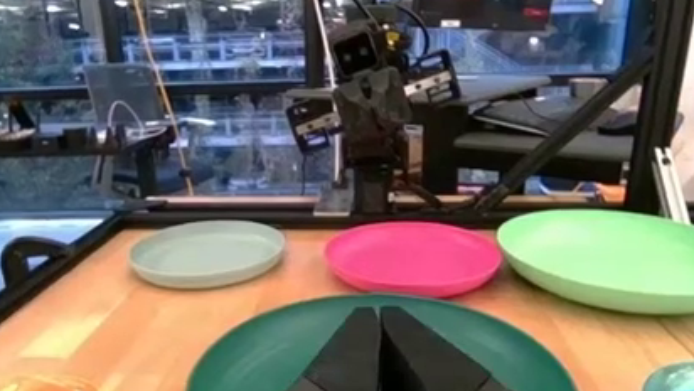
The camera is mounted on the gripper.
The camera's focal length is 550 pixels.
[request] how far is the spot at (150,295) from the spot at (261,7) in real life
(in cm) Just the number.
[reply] 297.6
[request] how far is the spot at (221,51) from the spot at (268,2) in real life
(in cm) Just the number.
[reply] 40.0
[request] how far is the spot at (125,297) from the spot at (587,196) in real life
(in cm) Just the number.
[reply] 67.4
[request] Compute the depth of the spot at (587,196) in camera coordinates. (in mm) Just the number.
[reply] 849
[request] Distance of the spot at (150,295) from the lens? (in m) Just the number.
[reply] 0.565
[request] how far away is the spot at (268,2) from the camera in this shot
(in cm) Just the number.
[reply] 326.2
